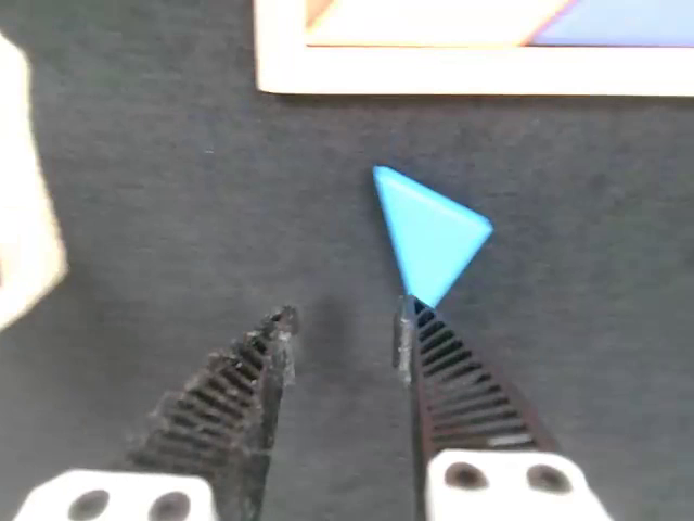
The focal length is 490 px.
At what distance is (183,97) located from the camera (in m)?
0.128

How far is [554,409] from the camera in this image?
0.610ft

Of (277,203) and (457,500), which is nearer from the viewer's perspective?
(457,500)

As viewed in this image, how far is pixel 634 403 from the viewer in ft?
0.610

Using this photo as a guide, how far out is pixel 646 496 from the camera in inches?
8.42

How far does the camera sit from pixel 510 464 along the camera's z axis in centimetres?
7.7

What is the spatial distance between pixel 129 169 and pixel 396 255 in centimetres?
8.0

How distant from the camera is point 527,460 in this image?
3.06 inches

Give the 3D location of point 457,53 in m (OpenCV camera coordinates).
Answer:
(0.029, -0.049, 0.121)

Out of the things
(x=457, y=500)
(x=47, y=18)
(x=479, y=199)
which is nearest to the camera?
(x=457, y=500)

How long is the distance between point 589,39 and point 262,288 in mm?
112

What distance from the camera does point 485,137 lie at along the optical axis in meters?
0.134

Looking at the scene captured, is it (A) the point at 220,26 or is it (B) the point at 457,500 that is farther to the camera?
(A) the point at 220,26

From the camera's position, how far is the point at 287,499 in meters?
0.206

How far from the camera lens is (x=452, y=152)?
0.136 metres

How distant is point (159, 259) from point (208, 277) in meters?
0.015

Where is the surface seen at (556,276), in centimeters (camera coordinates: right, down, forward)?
(6.9, 0.7, 15.7)

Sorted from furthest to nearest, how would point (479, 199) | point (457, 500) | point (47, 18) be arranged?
point (479, 199) → point (47, 18) → point (457, 500)

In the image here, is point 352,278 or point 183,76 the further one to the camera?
point 352,278

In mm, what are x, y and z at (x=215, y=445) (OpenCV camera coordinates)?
(-21, 32, 83)

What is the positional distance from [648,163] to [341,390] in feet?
0.396

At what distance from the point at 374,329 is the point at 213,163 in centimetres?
7.4

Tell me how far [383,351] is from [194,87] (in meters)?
0.102
